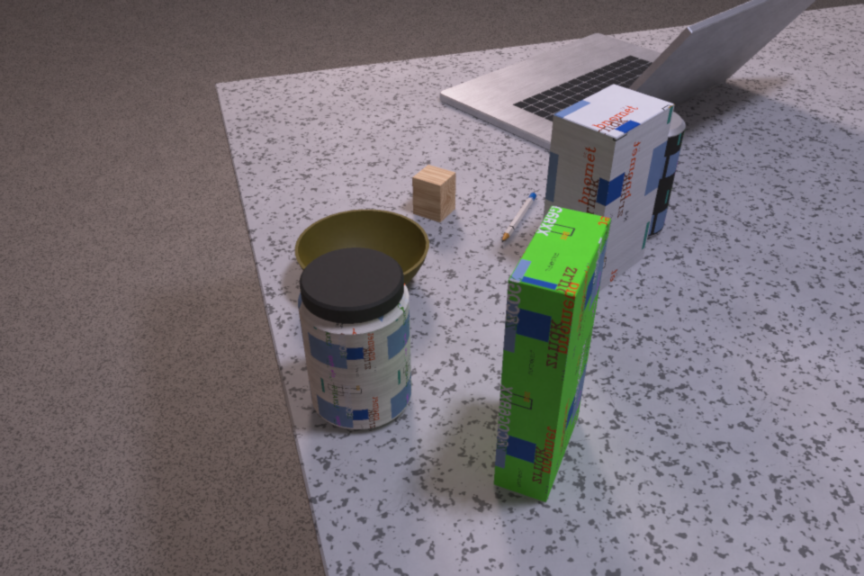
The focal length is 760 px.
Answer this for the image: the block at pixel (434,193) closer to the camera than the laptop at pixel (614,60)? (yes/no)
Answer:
yes
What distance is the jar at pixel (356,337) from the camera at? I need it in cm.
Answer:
51.6 centimeters
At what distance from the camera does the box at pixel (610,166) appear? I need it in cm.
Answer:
62.3 centimeters
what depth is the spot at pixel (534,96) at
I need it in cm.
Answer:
103.7 centimeters
